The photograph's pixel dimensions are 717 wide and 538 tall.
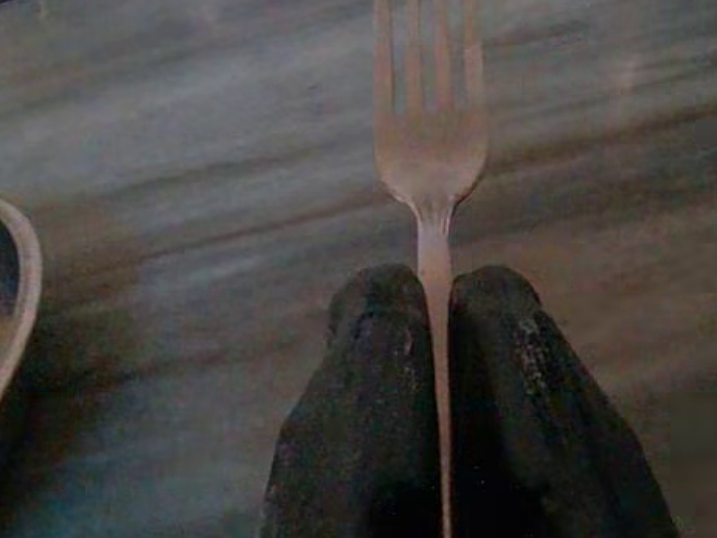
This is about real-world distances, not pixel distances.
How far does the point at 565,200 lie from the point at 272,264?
0.249ft

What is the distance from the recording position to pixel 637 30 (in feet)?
0.673

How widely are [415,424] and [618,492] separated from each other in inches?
0.79

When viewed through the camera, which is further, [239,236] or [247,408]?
[239,236]

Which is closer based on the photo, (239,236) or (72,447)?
(72,447)

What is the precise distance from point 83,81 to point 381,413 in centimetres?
28.7

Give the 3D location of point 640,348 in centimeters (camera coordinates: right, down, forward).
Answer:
(5.4, 1.5, 11.8)

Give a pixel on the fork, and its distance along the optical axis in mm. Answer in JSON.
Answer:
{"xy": [427, 129], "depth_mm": 135}

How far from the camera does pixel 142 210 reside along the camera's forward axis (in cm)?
19.8

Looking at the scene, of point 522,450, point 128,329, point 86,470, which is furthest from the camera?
point 128,329

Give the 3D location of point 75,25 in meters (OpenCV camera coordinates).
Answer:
(-0.165, -0.142, 0.366)

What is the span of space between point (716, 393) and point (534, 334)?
0.058 m

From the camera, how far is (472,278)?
0.286ft

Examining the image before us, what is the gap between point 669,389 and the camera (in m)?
0.111

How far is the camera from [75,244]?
0.193m

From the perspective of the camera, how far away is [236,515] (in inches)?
4.51

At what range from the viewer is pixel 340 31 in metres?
0.261

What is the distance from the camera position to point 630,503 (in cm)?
5.8
